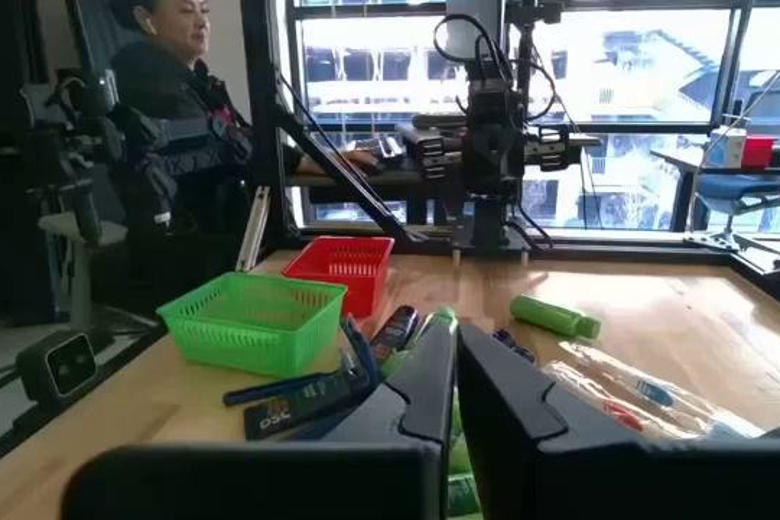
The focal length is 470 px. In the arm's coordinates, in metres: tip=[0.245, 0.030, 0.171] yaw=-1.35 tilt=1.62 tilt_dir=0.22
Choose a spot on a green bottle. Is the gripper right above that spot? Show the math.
Green bottle: pixel (574, 325)
Spot straight below the gripper: below the picture
Offset right in the picture ≈ 0.156 m
Offset up in the picture ≈ 0.354 m
Picture right, in the arm's axes = (cos(yaw), sin(yaw)) = (cos(-1.35), sin(-1.35)) = (0.219, -0.976)
Picture up, in the arm's axes = (-sin(yaw), cos(yaw)) = (0.976, 0.219)
Move = offset right × picture right + offset up × picture up = 0.156 × (0.219, -0.976) + 0.354 × (0.976, 0.219) = (0.380, -0.075) m
Target = tip + move = (0.245, 0.030) + (0.380, -0.075) = (0.625, -0.045) m
Distance to move = √(0.380² + (-0.075)²) = 0.387 m
Lined up (within 0.02 m)? 0.387 ≥ 0.02, so no
